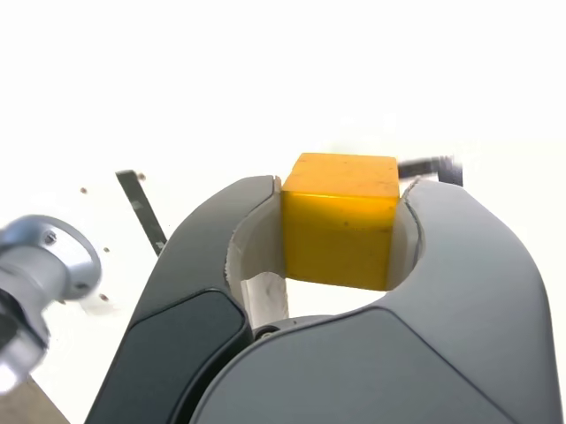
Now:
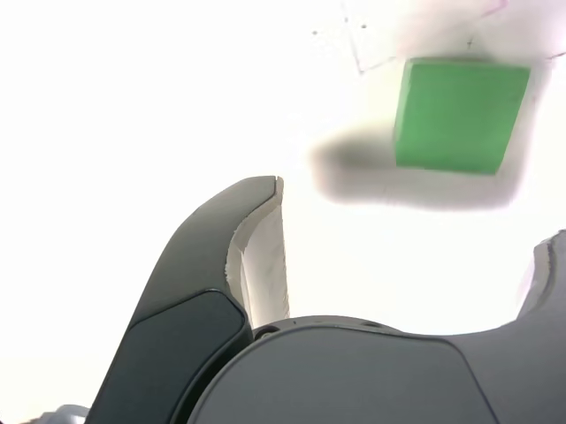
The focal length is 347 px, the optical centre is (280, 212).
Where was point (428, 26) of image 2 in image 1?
out of view
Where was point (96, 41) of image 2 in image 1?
out of view
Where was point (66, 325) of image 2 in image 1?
[52, 89]
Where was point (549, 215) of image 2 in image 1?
out of view
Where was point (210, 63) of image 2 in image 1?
out of view
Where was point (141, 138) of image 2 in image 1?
out of view
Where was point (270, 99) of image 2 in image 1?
out of view
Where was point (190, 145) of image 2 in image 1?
out of view
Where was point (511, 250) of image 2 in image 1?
out of view
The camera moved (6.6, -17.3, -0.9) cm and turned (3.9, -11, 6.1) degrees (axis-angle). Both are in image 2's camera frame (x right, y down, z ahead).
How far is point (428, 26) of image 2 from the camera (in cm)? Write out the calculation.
In image 1: out of view, so can't triangulate
Depth ≈ 15.4 cm
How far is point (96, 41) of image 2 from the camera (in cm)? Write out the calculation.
In image 1: out of view, so can't triangulate
Depth ≈ 19.6 cm
